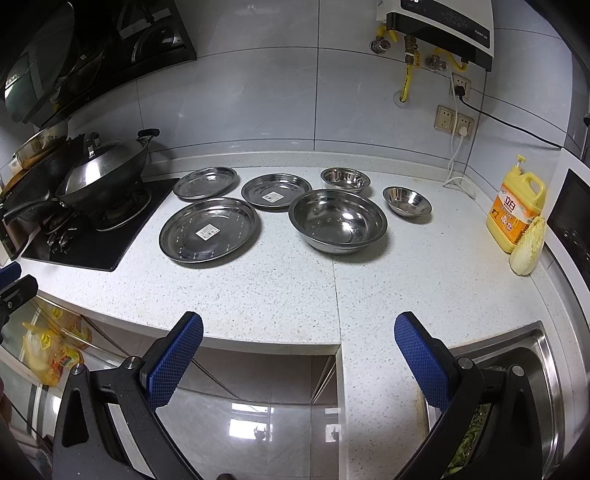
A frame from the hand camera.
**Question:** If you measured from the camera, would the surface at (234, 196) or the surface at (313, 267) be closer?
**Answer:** the surface at (313, 267)

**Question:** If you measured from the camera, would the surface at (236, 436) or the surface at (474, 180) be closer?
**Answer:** the surface at (474, 180)

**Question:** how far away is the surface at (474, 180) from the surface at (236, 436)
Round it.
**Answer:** 139 centimeters

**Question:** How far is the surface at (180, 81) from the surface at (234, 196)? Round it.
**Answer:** 42 centimeters

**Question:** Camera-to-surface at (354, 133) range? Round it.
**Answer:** 61 centimeters

